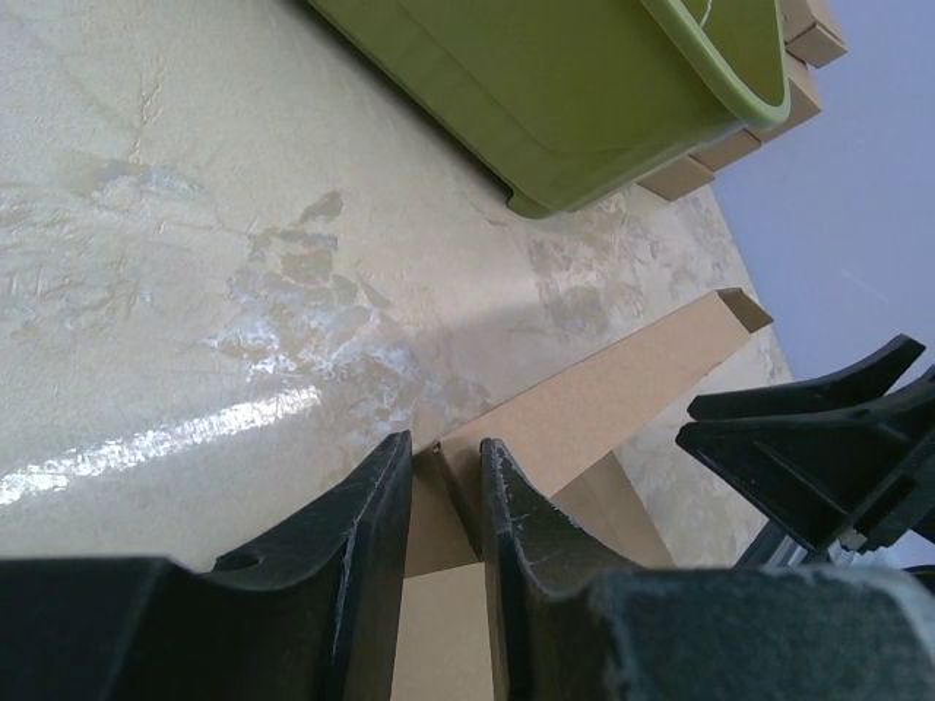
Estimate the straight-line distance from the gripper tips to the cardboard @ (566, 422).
4.5cm
